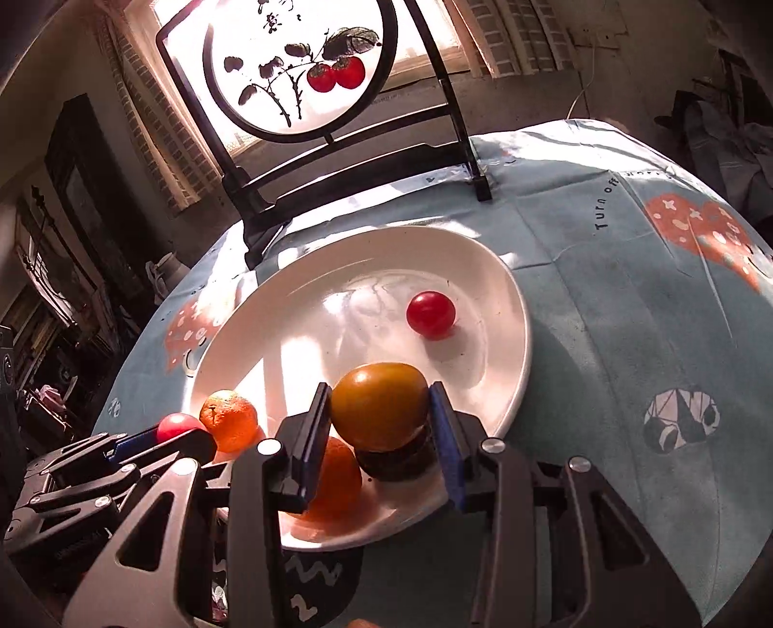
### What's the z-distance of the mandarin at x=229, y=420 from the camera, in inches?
roughly 6.4 inches

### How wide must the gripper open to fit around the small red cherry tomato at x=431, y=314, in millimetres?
roughly 31 millimetres

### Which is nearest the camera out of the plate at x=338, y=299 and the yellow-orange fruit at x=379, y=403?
the yellow-orange fruit

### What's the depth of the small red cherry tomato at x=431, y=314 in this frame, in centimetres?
roughly 17.8 centimetres

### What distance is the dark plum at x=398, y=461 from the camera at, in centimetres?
roughly 11.7 centimetres

